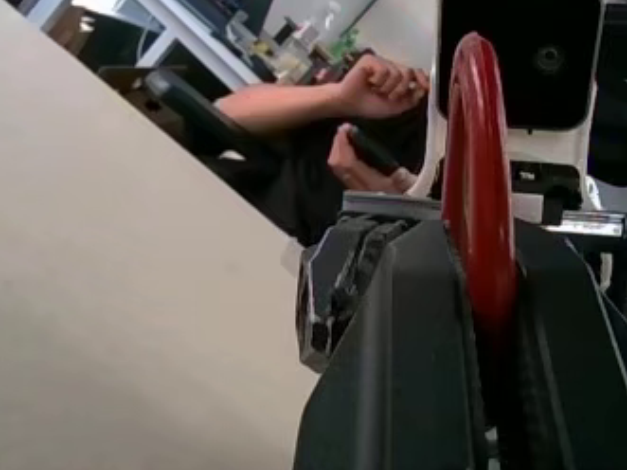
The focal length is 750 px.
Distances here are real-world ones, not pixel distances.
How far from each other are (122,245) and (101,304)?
0.072 meters

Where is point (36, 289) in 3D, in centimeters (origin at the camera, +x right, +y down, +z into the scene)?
(-12.3, 2.4, 35.4)

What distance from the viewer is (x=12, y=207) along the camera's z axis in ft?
1.299

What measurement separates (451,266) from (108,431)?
0.263 metres

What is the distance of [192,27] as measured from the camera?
1.459 m

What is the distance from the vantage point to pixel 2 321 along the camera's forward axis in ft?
1.049

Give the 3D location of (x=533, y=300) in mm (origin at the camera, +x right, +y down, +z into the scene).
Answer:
(21, 6, 71)

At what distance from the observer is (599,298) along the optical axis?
0.070 meters

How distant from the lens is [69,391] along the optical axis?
31.3 cm

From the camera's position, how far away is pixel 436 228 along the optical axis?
82 mm

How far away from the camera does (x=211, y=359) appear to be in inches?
16.46

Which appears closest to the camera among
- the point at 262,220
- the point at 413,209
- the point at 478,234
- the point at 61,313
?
the point at 478,234

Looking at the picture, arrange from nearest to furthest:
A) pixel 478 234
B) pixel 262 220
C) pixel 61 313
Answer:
pixel 478 234 < pixel 61 313 < pixel 262 220

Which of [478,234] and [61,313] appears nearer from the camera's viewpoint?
[478,234]

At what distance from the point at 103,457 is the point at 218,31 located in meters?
1.424

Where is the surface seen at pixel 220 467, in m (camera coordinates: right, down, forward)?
(-0.040, 0.102, 0.343)

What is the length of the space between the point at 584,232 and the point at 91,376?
23.1 centimetres

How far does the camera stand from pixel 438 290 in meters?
0.072

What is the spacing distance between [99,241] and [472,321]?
38.8 cm

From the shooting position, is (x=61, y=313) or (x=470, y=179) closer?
(x=470, y=179)

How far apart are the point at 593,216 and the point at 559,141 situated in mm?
26

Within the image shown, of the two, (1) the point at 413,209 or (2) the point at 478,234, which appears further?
(1) the point at 413,209

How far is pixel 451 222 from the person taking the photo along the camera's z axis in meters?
0.085
